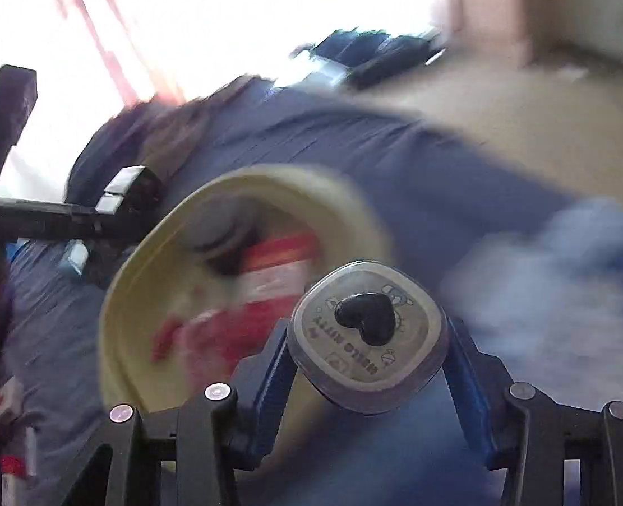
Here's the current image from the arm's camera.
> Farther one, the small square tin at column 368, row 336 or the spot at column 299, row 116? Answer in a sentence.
The spot at column 299, row 116 is the more distant one.
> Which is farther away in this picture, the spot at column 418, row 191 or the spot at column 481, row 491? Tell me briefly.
Probably the spot at column 418, row 191.
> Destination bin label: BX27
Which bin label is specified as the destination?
The specified destination bin label is BX27.
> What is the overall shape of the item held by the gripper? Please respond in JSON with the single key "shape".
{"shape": "rounded square"}
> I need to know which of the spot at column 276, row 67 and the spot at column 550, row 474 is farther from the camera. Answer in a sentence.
That would be the spot at column 276, row 67.
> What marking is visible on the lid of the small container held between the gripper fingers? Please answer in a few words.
A black heart and "Hello Kitty" lettering
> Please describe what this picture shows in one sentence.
A dark two-fingered gripper holds a small lidded container above a dark blue cloth surface, with a pale yellow round container holding red and dark items behind it.
